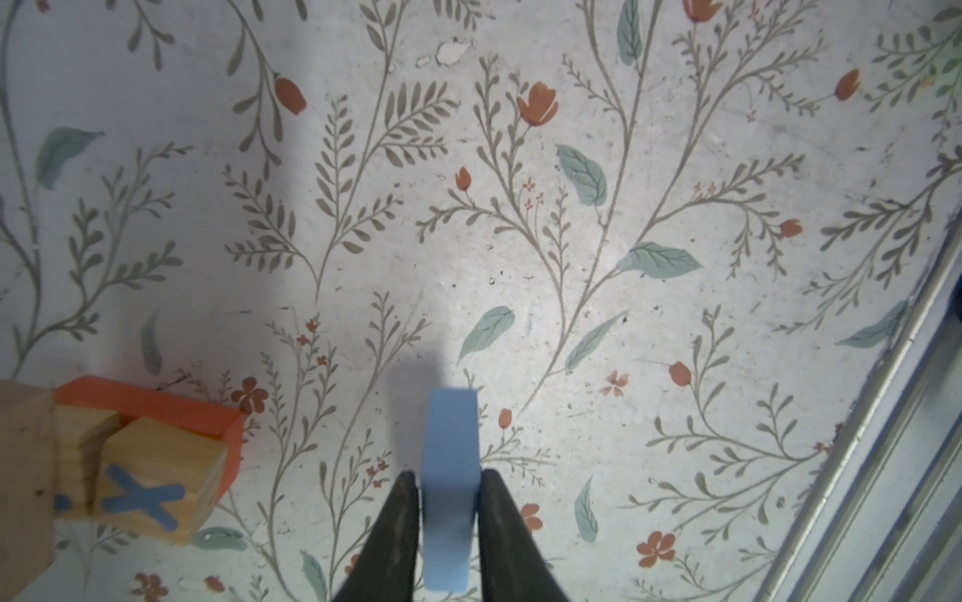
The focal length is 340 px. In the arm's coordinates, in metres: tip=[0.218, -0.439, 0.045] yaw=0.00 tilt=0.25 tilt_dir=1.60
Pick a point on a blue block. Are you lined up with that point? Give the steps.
Blue block: at (452, 546)
Spot straight below the gripper: (450, 492)
Offset right in the image ≈ 0.001 m
Offset up in the image ≈ -0.012 m
Image right, in the arm's axes = (cos(yaw), sin(yaw)) = (cos(0.00), sin(0.00)) = (1.000, 0.000)
Image up, in the arm's axes = (-sin(yaw), cos(yaw)) = (0.000, 1.000)
Move = offset right * image right + offset up * image up = 0.001 * (1.000, 0.000) + (-0.012) * (0.000, 1.000) = (0.001, -0.012) m
New position = tip + move = (0.218, -0.439) + (0.001, -0.012) = (0.219, -0.451) m
Length of the move = sqrt(0.001^2 + (-0.012)^2) = 0.012 m
Lined up (within 0.02 m)? 0.012 < 0.02, so yes
